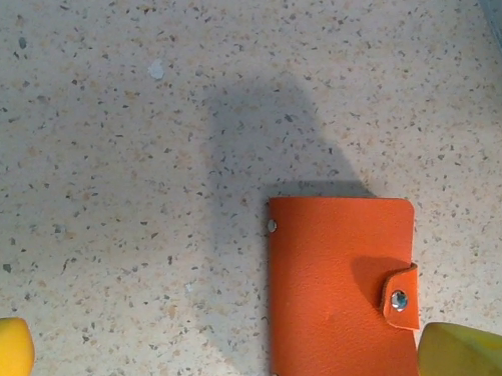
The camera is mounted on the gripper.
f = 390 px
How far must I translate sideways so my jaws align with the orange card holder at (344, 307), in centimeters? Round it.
6 centimetres to the right

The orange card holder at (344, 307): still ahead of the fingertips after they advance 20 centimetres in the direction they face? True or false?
false

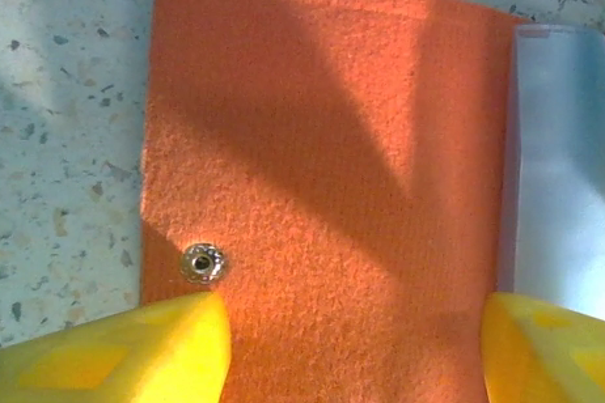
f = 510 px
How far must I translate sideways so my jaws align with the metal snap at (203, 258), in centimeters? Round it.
3 centimetres to the left

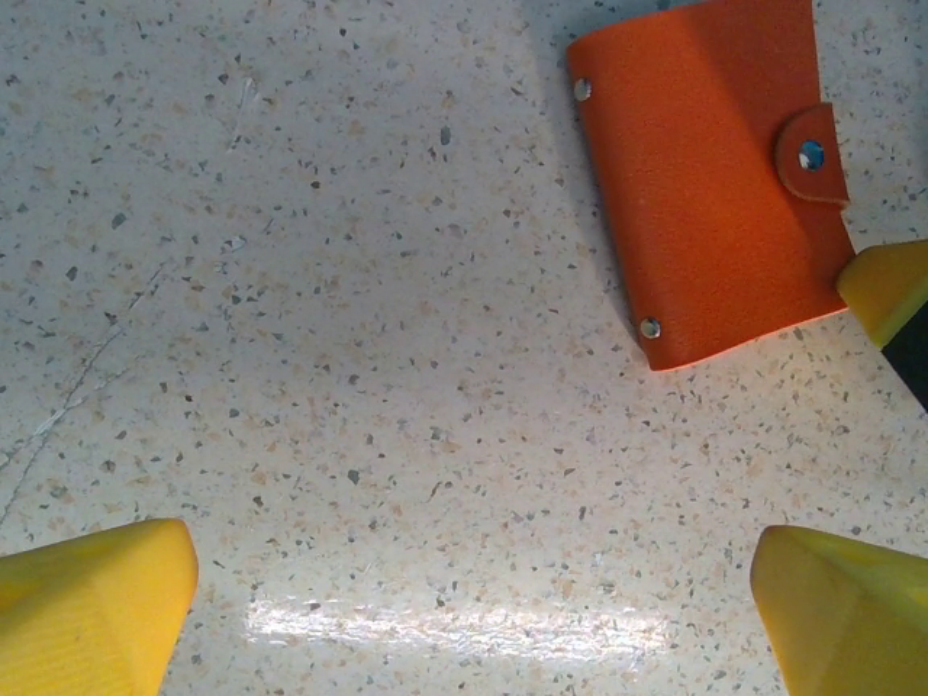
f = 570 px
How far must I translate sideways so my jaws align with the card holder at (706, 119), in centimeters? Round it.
7 centimetres to the right

